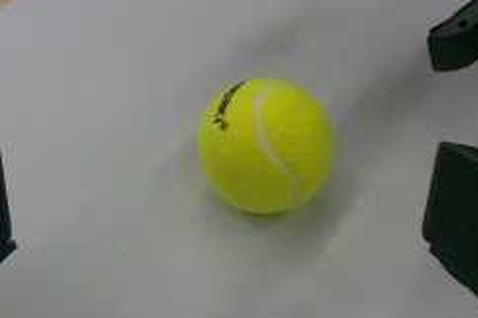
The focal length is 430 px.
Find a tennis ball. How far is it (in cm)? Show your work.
Location: (263, 139)
Edges: (198, 146), (332, 146)
Apparent size = 332 − 198 = 134 px
Real size ≈ 6.3 cm
Distance from the camera = focal length × real size ÷ apparent size = 430 × 6.3 ÷ 134 = 20.2 cm
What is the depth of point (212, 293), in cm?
20.2
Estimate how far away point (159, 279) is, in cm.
21.0
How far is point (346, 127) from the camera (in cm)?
27.7
